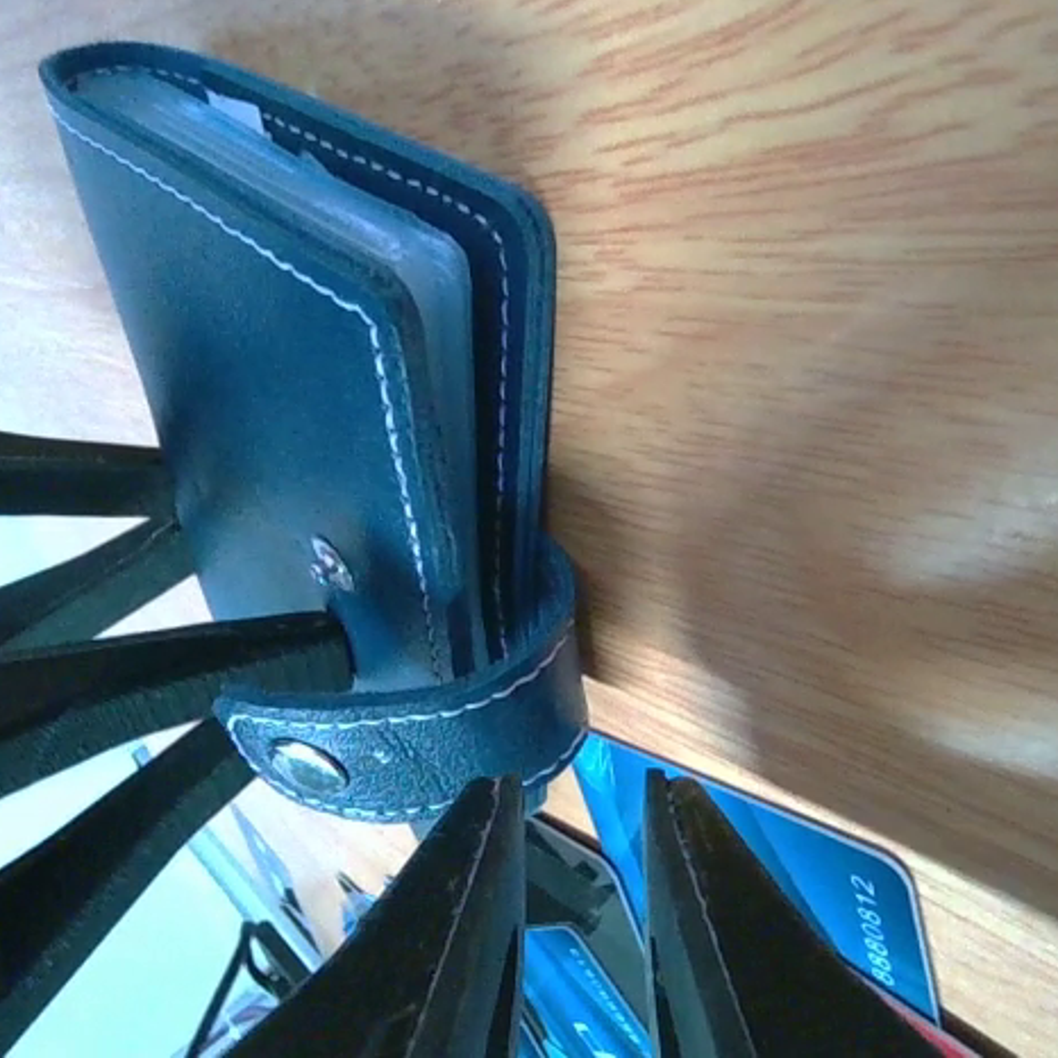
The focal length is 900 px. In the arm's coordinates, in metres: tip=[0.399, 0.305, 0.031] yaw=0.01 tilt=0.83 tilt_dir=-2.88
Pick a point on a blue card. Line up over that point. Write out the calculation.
Blue card: pixel (847, 886)
Spot straight below the gripper: (684, 739)
Error right in the picture ≈ 0.022 m
Error up in the picture ≈ -0.004 m
Picture right, in the arm's axes = (cos(yaw), sin(yaw)) = (cos(0.01), sin(0.01)) = (1.000, 0.010)
Picture up, in the arm's axes = (-sin(yaw), cos(yaw)) = (-0.010, 1.000)
Move = error right × picture right + error up × picture up = 0.022 × (1.000, 0.010) + (-0.004) × (-0.010, 1.000) = (0.022, -0.004) m
Goal = tip + move = (0.399, 0.305) + (0.022, -0.004) = (0.421, 0.301) m
Distance to move = √(0.022² + (-0.004)²) = 0.022 m
Lined up before moving (within 0.02 m)? 0.022 ≥ 0.02, so no
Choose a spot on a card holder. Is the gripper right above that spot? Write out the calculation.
Card holder: pixel (282, 343)
Spot straight below the gripper: (684, 739)
Error right in the picture ≈ -0.038 m
Error up in the picture ≈ 0.045 m
Picture right, in the arm's axes = (cos(yaw), sin(yaw)) = (cos(0.01), sin(0.01)) = (1.000, 0.010)
Picture up, in the arm's axes = (-sin(yaw), cos(yaw)) = (-0.010, 1.000)
Move = error right × picture right + error up × picture up = -0.038 × (1.000, 0.010) + 0.045 × (-0.010, 1.000) = (-0.038, 0.045) m
Goal = tip + move = (0.399, 0.305) + (-0.038, 0.045) = (0.361, 0.350) m
Distance to move = √((-0.038)² + 0.045²) = 0.059 m
Lined up (within 0.02 m)? 0.059 ≥ 0.02, so no
